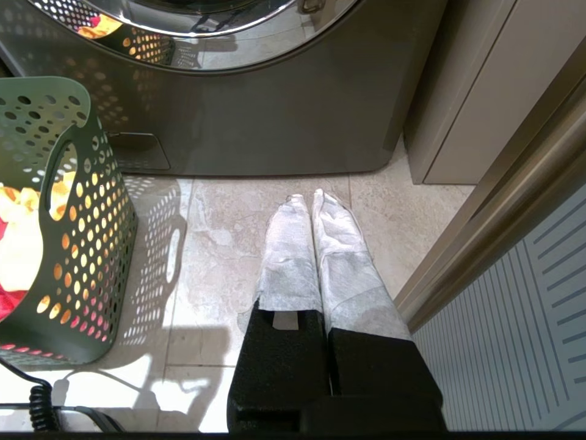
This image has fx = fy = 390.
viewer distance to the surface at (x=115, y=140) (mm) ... 735
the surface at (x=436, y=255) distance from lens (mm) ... 445
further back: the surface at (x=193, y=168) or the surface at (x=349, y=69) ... surface at (x=193, y=168)
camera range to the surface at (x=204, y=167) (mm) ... 802
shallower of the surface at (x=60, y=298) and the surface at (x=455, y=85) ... surface at (x=60, y=298)
